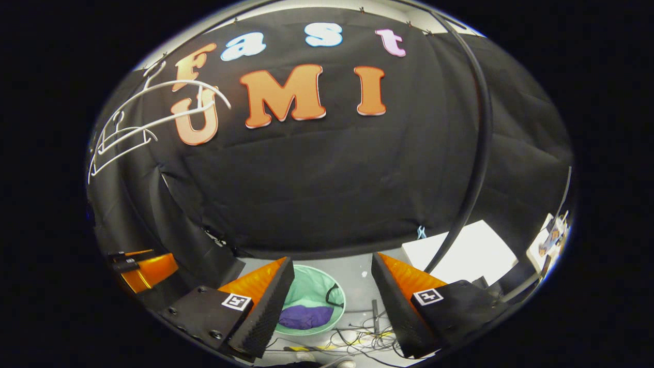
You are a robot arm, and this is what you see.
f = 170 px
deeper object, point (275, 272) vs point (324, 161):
Point (324, 161).
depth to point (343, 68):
24.1 in.
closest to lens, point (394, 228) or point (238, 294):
Point (238, 294).
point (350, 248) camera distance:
52.1 in.
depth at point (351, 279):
47.5 in.
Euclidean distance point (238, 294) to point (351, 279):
57.2 in.
